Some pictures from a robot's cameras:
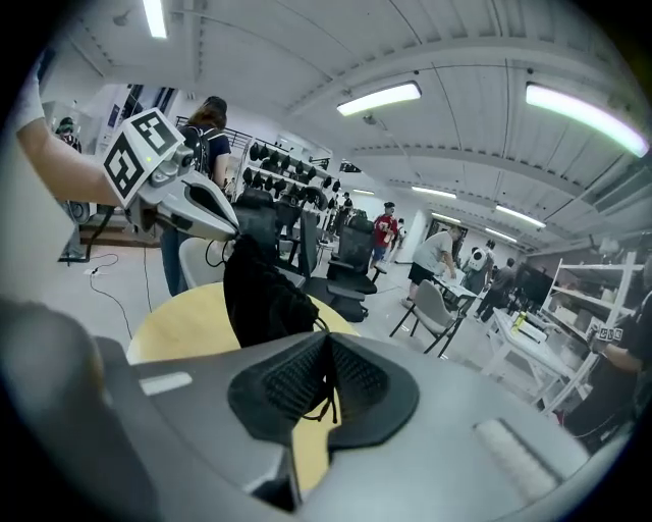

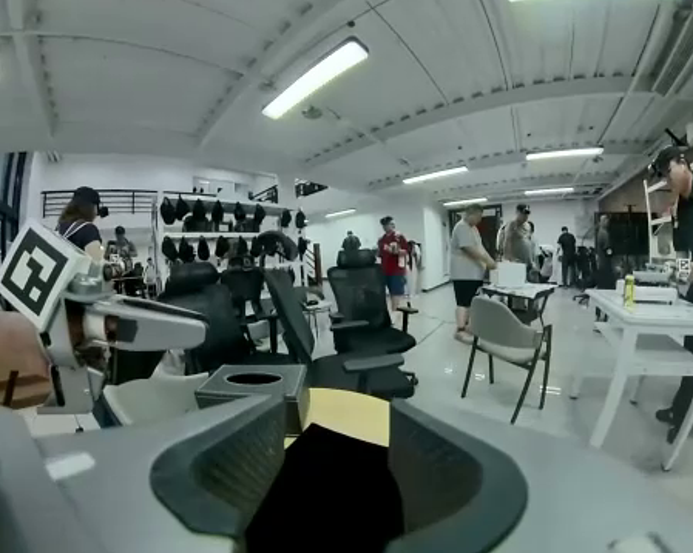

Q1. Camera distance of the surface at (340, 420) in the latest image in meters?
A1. 0.42

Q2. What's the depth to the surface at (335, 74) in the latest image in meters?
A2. 1.49

